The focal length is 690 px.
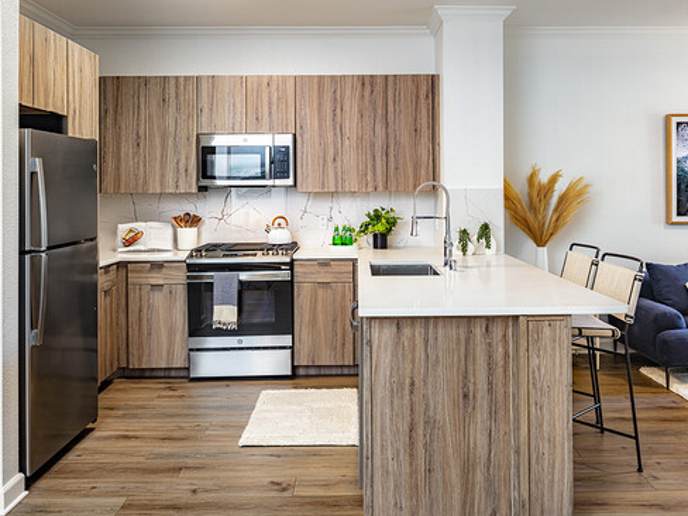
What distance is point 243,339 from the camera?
4.95 metres

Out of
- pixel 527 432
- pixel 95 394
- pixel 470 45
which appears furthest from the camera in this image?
pixel 470 45

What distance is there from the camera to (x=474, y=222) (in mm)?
5047

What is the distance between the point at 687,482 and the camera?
299 cm

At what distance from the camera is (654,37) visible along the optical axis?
5.41 meters

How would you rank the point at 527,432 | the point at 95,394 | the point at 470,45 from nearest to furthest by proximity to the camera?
the point at 527,432
the point at 95,394
the point at 470,45

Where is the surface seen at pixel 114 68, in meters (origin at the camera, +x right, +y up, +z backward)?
(-1.79, 1.49, -5.44)

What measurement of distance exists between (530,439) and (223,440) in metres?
1.77

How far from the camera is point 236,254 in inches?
193

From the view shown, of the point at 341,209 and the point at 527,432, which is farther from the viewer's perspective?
the point at 341,209

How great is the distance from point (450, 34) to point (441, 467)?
11.1 feet

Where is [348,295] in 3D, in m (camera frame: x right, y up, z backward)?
(0.04, -0.27, -4.95)

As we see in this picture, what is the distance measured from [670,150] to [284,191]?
3.12 metres

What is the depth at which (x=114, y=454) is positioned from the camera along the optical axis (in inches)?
137

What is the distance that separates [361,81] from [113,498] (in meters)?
3.39

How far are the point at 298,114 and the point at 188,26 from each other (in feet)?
3.62

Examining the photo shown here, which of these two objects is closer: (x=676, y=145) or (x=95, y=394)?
(x=95, y=394)

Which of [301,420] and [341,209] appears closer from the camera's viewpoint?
[301,420]

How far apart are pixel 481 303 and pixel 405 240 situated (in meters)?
3.04

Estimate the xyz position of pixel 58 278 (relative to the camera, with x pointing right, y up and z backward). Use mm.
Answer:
(-1372, -98, -3347)

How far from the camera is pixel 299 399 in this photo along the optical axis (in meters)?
4.37

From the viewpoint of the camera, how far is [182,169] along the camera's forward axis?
5167 mm

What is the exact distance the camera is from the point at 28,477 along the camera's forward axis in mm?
3134
